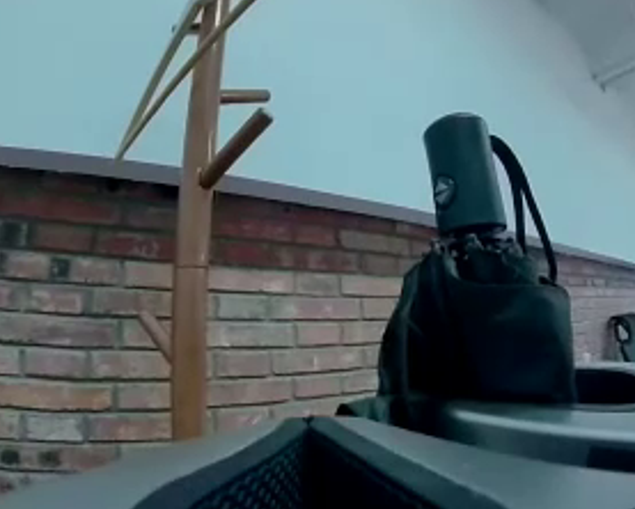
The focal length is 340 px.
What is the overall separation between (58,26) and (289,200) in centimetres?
56.0

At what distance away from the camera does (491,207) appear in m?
0.152

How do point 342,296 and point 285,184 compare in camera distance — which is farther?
point 342,296

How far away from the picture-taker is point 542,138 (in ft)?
4.066

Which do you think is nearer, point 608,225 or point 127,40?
point 127,40

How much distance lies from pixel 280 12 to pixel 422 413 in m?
0.858

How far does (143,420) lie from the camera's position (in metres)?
0.557

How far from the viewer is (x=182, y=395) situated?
27.7 cm

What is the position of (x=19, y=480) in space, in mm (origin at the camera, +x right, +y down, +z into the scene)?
(-524, 406, 426)

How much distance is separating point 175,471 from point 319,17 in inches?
37.03

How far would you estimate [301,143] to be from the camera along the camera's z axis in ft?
2.185

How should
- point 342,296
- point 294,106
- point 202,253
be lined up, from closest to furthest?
point 202,253 < point 294,106 < point 342,296

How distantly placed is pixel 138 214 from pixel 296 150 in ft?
1.094

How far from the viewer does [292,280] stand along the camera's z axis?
2.474ft

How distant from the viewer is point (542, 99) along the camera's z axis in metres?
1.337

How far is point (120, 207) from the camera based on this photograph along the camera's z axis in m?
0.604

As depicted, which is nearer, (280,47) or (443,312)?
(443,312)

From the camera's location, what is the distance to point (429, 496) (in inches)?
2.49

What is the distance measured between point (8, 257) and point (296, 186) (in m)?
0.554

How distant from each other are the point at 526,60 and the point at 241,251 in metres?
1.559

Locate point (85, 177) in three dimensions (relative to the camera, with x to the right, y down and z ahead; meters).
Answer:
(-0.443, -0.149, 0.578)

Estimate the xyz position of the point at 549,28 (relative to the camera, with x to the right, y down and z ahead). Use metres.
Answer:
(1.424, -1.370, 1.686)

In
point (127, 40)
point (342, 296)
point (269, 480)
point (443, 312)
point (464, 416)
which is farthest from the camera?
point (342, 296)
